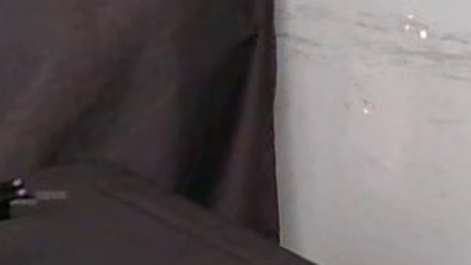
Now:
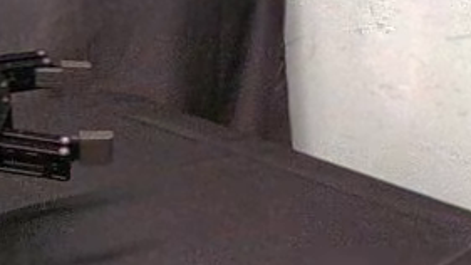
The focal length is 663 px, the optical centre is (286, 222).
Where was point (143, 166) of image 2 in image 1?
[123, 261]
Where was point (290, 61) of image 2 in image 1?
[279, 127]
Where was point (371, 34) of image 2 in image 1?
[356, 109]
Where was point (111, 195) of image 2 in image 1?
out of view
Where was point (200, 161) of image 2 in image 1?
[180, 256]
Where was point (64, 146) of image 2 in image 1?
out of view
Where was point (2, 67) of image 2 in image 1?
out of view
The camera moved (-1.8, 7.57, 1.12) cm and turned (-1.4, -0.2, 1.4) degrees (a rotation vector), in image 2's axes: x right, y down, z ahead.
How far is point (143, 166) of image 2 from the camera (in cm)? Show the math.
Same point in image 1: (123, 261)
Lens distortion: small
Without the rotation = (123, 261) rotated by (1.4, 0.2, -1.4) degrees = (126, 249)
Disparity in y = 249 - 166 = 83 px
Pixels from centre = 249 - 222 = 27 px
Depth = (focal length * move down - pixels from centre * move ahead) / disparity = (663 * 7.57 - 27 * 1.12) / 83 = (5018.91 - 30.24) / 83 = 4988.67 / 83 = 60.1 cm
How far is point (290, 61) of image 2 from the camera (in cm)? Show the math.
Same point in image 1: (279, 127)
Lens distortion: small
Without the rotation = (279, 127) rotated by (1.4, 0.2, -1.4) degrees = (279, 111)
Disparity in y = 111 - 61 = 50 px
Pixels from centre = 111 - 222 = -111 px
Depth = (focal length * move down - pixels from centre * move ahead) / disparity = (663 * 7.57 - (-111) * 1.12) / 50 = (5018.91 - (-124.32)) / 50 = 5143.23 / 50 = 102.9 cm
